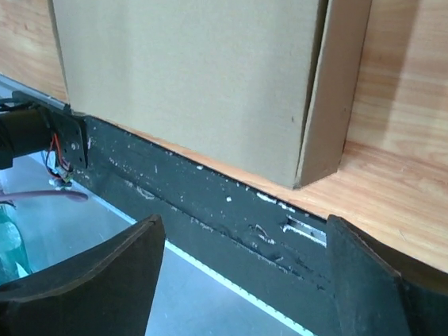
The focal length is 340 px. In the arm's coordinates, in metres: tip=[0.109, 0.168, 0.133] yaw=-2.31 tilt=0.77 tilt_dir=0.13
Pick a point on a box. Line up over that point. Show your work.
Box: at (219, 70)
Where the gripper would land: (306, 171)
Offset right in the picture ≈ -0.057 m
Offset up in the picture ≈ 0.055 m
Picture right, in the arm's axes = (cos(yaw), sin(yaw)) = (cos(-2.31), sin(-2.31)) = (-0.674, -0.739)
Picture up, in the arm's axes = (-sin(yaw), cos(yaw)) = (0.739, -0.674)
Move = offset right × picture right + offset up × picture up = -0.057 × (-0.674, -0.739) + 0.055 × (0.739, -0.674) = (0.079, 0.005) m
Goal = tip + move = (0.109, 0.168) + (0.079, 0.005) = (0.188, 0.173) m
Distance to move = √(0.079² + 0.005²) = 0.079 m
Lined up before the move (within 0.02 m)? 0.079 ≥ 0.02, so no
